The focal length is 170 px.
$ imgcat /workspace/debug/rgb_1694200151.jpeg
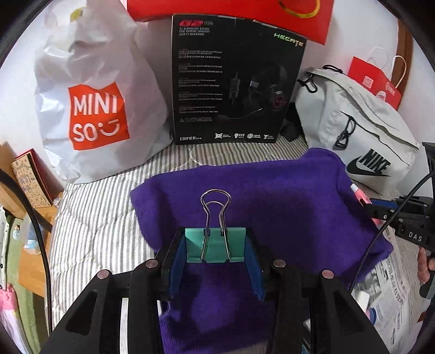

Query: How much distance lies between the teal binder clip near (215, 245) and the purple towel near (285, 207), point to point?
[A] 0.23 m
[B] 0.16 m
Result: [B]
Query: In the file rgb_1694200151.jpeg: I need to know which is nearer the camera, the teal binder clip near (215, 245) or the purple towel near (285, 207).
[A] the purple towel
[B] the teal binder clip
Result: [B]
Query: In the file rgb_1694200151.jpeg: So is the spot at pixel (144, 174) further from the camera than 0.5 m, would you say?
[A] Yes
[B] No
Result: [B]
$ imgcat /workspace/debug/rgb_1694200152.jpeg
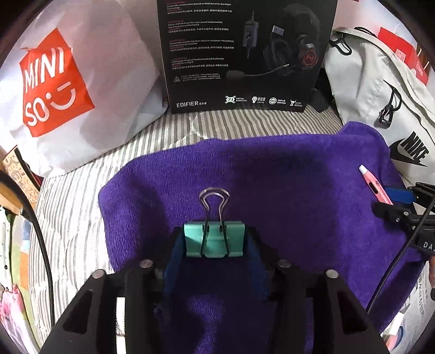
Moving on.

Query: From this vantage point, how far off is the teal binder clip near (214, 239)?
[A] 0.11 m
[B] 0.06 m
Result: [A]
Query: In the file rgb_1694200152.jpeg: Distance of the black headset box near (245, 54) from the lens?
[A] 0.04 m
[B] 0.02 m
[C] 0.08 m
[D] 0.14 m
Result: [D]
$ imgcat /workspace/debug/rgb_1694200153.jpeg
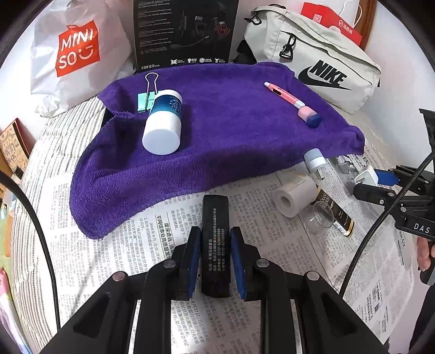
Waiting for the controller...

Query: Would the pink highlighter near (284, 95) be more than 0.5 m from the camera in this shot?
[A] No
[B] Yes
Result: [A]
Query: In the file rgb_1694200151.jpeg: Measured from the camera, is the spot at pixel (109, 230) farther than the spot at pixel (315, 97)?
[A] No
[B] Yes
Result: [A]
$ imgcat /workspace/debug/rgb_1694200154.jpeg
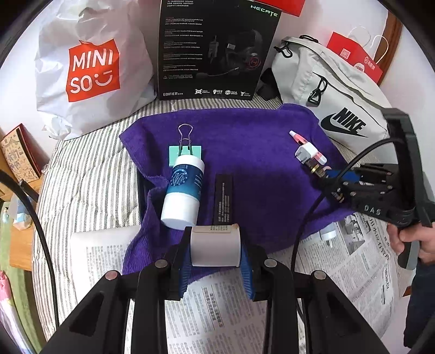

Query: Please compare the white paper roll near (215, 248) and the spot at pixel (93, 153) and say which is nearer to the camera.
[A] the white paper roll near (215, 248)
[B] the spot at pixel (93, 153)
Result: [A]
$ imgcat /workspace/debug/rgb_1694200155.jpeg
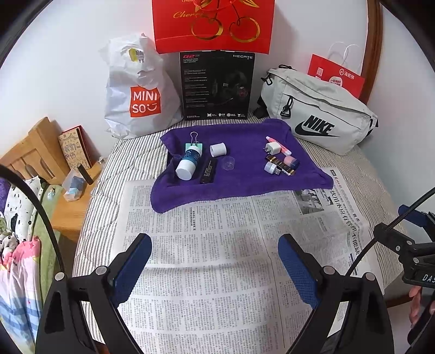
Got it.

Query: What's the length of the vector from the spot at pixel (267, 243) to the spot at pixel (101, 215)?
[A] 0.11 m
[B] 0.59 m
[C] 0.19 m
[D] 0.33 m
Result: [D]
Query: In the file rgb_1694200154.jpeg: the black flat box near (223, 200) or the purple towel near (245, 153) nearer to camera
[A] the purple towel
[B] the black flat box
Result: [B]
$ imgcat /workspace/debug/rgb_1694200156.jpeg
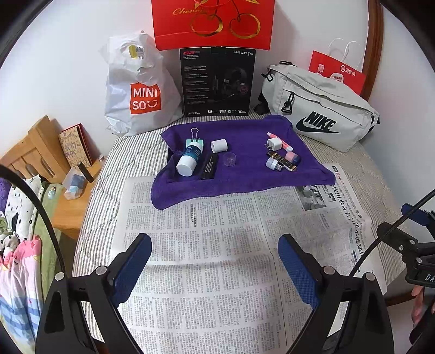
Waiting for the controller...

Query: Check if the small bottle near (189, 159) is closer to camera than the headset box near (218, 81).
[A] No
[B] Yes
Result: [B]
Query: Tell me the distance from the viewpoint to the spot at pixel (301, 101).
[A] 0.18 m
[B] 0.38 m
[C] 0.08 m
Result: [B]
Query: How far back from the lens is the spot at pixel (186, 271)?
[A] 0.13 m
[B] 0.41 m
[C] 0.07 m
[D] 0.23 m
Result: [D]
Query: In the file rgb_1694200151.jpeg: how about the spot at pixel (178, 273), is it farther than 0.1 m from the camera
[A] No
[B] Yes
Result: [A]
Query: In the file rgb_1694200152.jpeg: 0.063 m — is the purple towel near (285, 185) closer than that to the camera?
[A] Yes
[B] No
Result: [B]
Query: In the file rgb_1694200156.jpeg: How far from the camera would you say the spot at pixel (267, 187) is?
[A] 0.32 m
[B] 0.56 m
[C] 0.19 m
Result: [A]
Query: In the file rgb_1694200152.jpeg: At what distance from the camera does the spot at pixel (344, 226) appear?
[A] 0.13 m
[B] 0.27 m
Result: [A]
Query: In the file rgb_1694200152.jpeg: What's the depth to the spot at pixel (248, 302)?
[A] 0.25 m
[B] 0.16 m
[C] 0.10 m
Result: [C]
